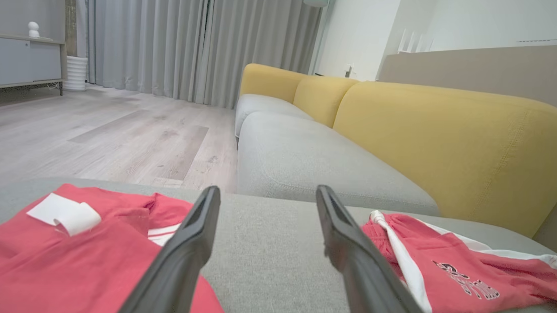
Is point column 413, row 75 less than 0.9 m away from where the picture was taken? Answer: no
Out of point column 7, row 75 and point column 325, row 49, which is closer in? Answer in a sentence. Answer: Of point column 325, row 49 and point column 7, row 75, the one nearer the lens is point column 7, row 75.
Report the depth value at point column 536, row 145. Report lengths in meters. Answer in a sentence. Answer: The image puts point column 536, row 145 at a depth of 0.64 m.
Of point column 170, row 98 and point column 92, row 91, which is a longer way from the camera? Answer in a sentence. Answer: Measured from the camera, the farther of point column 170, row 98 and point column 92, row 91 is point column 170, row 98.
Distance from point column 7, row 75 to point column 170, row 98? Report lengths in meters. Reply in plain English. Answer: Straight-line distance, point column 170, row 98 to point column 7, row 75: 1.83 m.
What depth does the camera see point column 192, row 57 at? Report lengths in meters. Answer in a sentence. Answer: In this image, the depth of point column 192, row 57 is roughly 3.33 m.
